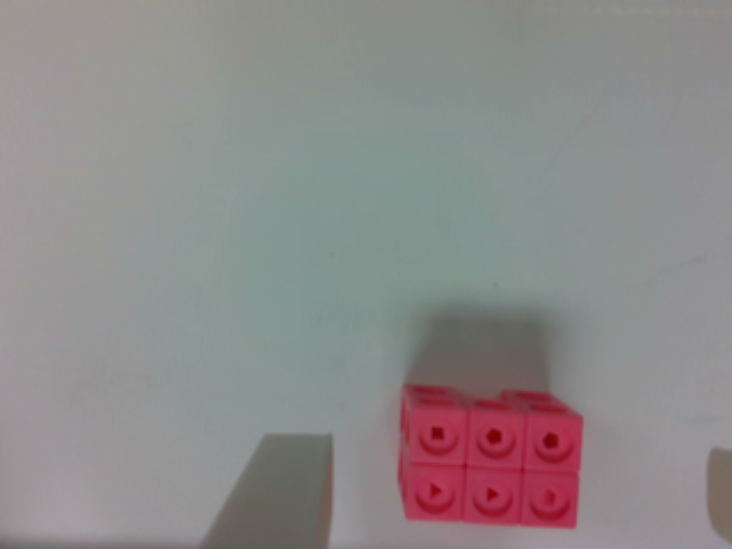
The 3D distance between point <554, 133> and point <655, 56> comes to 5 cm.
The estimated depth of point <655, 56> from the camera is 27 cm.
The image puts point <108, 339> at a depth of 27 cm.
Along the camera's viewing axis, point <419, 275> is 27 cm out.
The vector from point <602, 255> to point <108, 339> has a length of 19 cm.
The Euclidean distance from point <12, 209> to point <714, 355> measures 28 cm.
